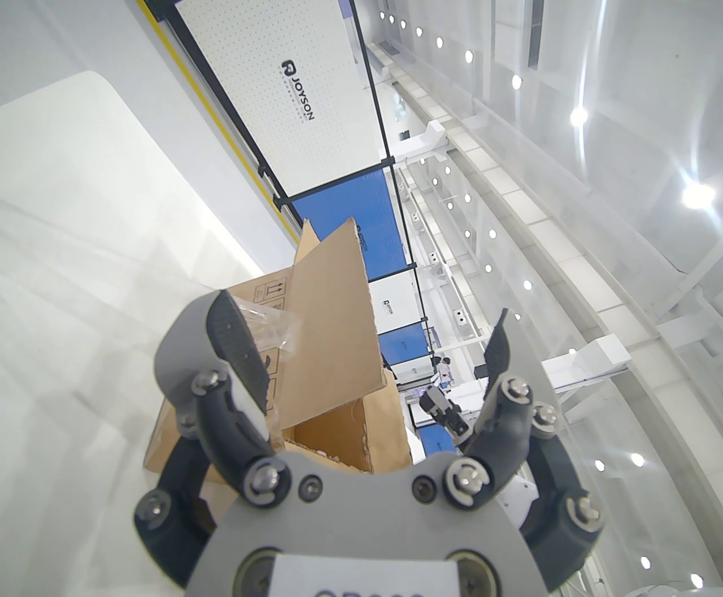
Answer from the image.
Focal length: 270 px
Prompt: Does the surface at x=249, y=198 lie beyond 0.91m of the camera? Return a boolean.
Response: True

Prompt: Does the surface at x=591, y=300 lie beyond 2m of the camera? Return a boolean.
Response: True

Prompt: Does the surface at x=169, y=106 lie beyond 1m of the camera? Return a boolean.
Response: True

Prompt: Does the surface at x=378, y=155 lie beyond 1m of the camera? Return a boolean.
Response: True

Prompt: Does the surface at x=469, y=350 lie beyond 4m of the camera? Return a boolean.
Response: True

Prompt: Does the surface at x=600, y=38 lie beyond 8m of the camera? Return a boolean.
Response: False

